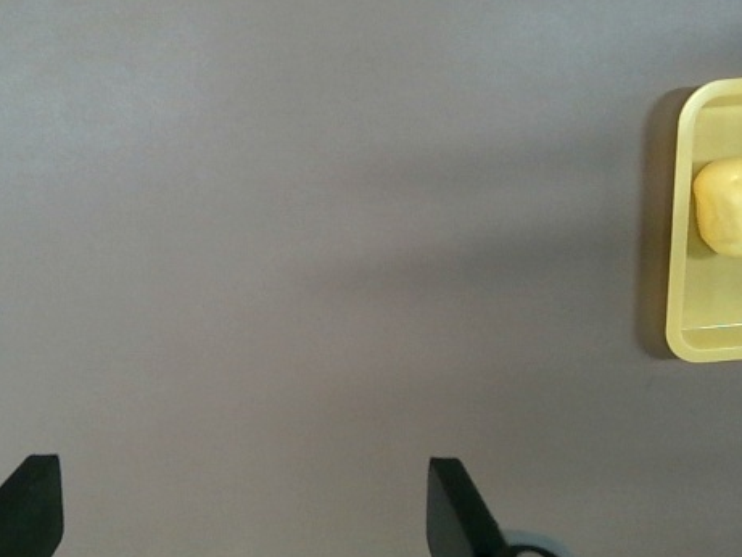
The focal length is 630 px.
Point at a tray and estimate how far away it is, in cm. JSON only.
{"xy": [728, 305], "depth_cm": 60.3}
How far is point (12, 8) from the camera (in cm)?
54.1
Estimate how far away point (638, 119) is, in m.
0.566
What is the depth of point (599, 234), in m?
0.586
